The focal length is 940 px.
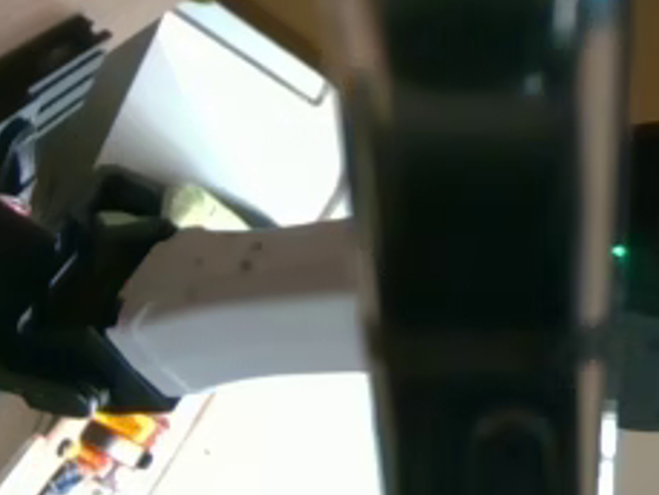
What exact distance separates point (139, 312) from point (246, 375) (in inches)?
2.15

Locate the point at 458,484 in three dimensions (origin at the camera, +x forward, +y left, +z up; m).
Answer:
(0.065, -0.009, -0.016)

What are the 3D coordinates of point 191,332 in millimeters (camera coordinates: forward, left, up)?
(427, 56, -36)

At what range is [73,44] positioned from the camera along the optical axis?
602mm

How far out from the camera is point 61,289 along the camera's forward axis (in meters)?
0.478

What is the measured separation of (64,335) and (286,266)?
0.119 metres

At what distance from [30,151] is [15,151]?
14 mm

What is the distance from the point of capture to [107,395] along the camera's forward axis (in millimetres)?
468

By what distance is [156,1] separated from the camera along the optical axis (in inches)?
29.30

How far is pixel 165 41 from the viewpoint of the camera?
100.87 inches

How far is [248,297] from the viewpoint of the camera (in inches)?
15.99

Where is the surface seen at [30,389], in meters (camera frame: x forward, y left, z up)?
(0.483, 0.136, -0.066)

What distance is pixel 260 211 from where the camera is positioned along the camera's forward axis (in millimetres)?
2732

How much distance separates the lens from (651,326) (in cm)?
27.6

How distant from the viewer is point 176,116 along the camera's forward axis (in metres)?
2.655

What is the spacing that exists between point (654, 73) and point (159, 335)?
58.7 centimetres
